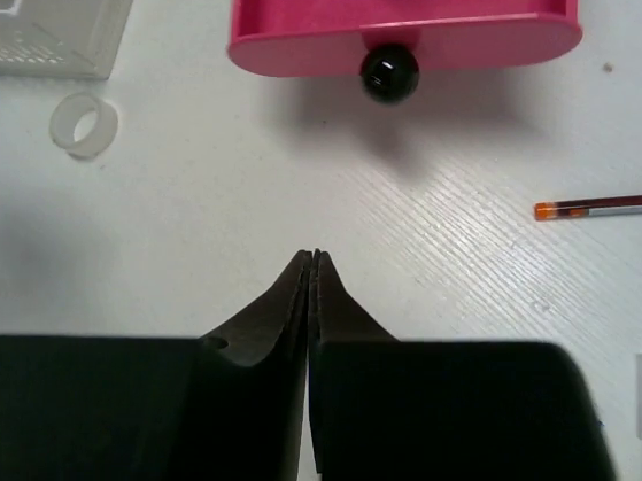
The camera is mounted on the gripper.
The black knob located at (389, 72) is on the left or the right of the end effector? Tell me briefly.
The black knob located at (389, 72)? right.
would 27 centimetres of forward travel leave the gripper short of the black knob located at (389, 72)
No
